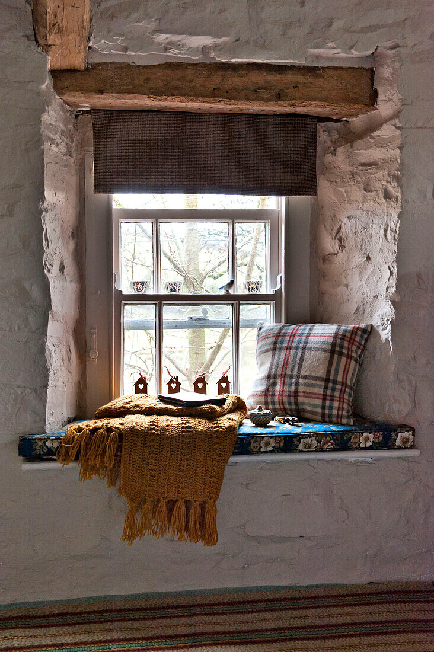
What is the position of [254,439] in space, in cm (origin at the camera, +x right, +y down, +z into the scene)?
(16, 48, 211)

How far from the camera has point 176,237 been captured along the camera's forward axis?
2666 mm

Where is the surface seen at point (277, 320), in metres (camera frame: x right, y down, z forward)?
(0.33, -0.03, 2.71)

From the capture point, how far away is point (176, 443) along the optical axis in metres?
2.01

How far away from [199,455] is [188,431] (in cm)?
11

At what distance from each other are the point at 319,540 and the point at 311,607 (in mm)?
262

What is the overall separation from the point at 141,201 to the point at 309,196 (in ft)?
2.93

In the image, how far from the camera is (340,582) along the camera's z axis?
2.18 m

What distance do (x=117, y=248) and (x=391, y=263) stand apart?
1.38 metres

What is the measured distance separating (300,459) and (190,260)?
1184 millimetres

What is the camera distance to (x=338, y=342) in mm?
2344

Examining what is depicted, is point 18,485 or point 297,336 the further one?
point 297,336

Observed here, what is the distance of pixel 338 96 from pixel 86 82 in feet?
3.69

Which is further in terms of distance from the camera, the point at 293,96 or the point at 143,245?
the point at 143,245

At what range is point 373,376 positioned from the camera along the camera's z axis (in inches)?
91.5

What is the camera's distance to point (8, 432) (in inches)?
82.2

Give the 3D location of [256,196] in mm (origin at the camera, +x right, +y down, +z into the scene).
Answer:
(212, -695, 2654)

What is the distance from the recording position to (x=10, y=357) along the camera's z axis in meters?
2.09

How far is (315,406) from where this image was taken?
233 cm

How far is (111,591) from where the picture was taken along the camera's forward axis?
2092mm
